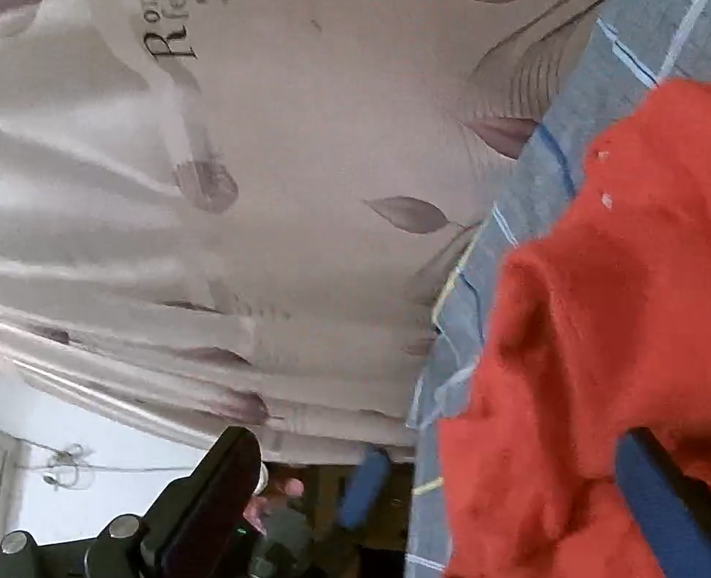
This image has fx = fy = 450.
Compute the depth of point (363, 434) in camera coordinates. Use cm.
93.4 cm, roughly.
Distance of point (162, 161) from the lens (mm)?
Approximately 433 mm.
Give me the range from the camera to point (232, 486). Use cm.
Close to 9.4 cm.
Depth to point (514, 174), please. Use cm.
I'd say 36.0 cm.
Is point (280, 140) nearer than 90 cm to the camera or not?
yes
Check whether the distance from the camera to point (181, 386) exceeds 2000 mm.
no
